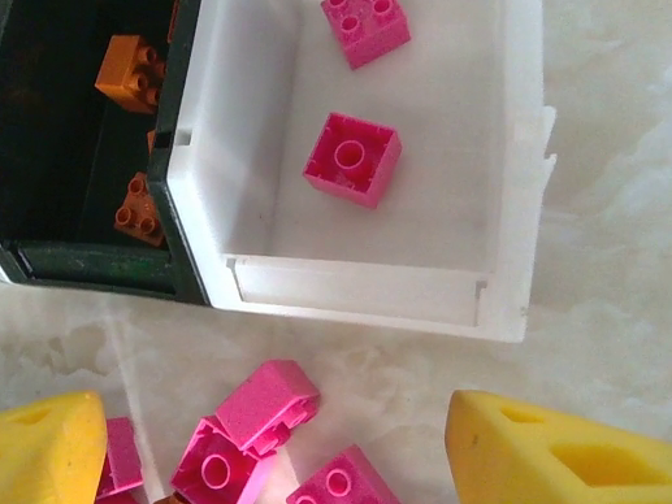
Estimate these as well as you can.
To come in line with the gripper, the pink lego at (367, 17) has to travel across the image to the left.
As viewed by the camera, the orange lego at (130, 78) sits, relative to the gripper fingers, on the left.
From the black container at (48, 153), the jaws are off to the right as seen in the photo.
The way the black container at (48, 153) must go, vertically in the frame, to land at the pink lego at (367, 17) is up.
